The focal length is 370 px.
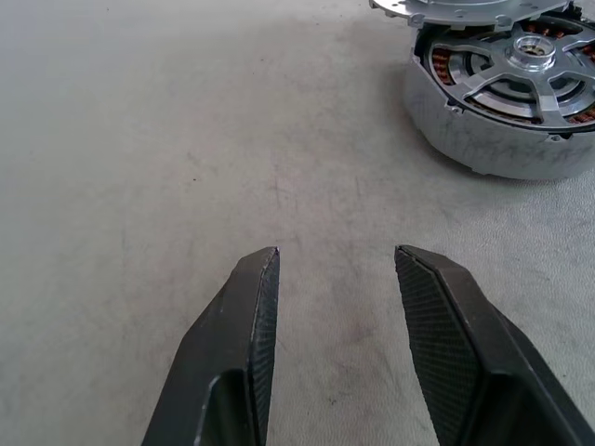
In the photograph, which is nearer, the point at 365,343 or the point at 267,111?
the point at 365,343

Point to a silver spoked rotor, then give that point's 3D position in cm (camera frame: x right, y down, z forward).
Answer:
[525,75], at (8.8, -5.7, 13.8)

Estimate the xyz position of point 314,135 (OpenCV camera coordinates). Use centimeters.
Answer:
(0.8, -4.0, 16.3)

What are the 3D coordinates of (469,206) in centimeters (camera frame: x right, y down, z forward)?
(6.5, -0.7, 13.7)

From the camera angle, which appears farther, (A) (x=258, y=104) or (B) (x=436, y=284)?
(A) (x=258, y=104)

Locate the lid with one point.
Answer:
(446, 12)

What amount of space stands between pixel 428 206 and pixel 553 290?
1.91 inches

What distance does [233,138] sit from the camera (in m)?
0.164

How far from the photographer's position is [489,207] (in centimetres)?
13.6

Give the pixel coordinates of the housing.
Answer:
(502, 130)

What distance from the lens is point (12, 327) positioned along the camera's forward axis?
0.380 ft

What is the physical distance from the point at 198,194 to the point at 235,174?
0.018m

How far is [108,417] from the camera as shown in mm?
99

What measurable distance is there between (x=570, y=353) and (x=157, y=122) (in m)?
0.182

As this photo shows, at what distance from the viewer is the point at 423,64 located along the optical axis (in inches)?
5.95

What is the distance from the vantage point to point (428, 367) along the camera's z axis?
0.085 m

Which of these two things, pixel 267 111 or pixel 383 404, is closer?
pixel 383 404

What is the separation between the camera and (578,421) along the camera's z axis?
54 millimetres

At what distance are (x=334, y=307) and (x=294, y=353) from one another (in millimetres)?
19

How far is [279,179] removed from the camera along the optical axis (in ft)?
0.494
